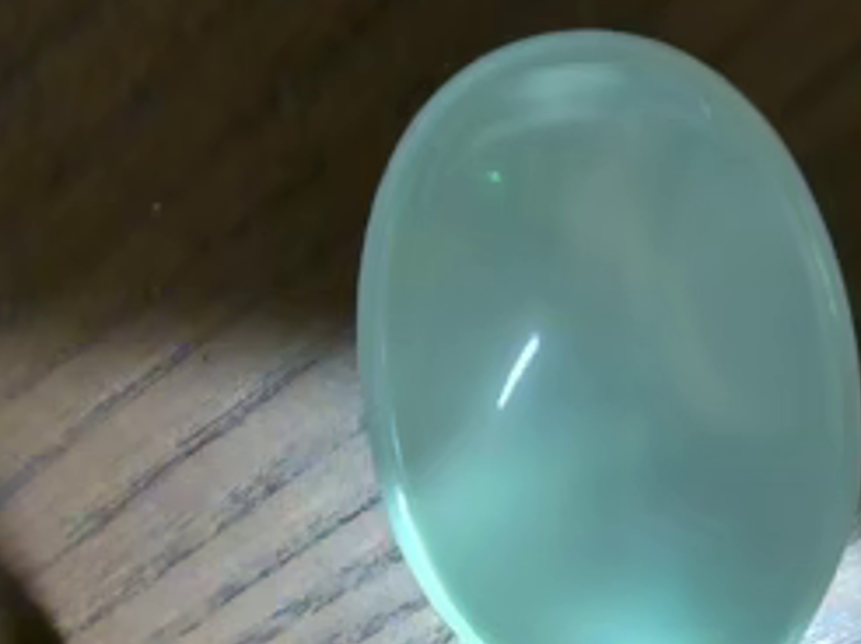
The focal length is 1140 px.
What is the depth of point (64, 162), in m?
0.074
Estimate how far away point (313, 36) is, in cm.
7.1
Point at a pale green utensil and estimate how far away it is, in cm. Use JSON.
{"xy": [607, 323], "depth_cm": 7.1}
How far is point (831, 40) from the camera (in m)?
0.072
